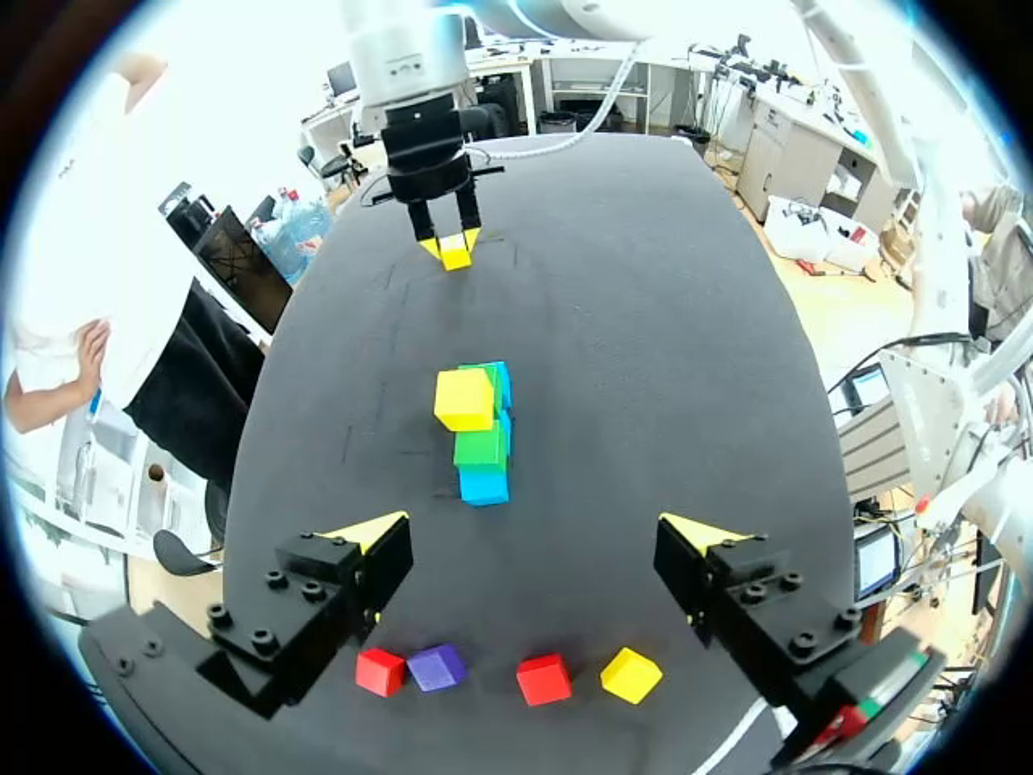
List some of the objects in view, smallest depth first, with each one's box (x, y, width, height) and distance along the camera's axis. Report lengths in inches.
- purple cube: [407, 644, 59, 49], 7.0 in
- green cube: [454, 420, 53, 53], 8.6 in
- blue cube: [458, 468, 50, 39], 9.2 in
- green cube: [458, 363, 46, 54], 9.7 in
- white cabinet: [738, 124, 45, 96], 45.7 in
- black office chair: [458, 103, 49, 37], 48.9 in
- white box: [763, 195, 67, 68], 49.6 in
- black office chair: [297, 144, 69, 42], 61.9 in

